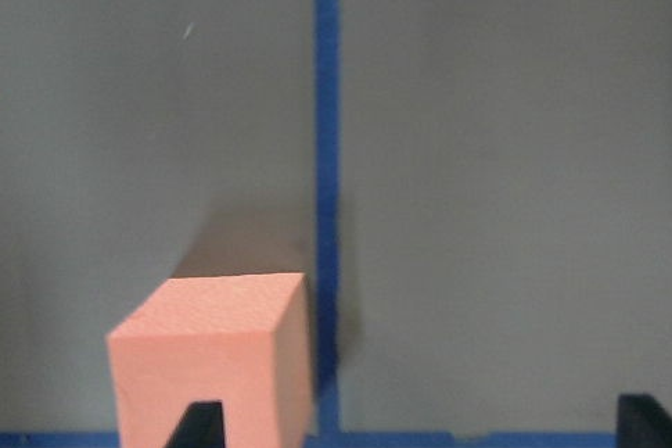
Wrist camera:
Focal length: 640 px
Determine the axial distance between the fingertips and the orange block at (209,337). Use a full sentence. The remaining forward travel before the fingers are even with the orange block at (209,337) is 5.7 centimeters.
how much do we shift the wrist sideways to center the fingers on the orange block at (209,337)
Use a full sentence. The horizontal offset in the image from the tool tip to the orange block at (209,337) is 6.6 centimeters left.
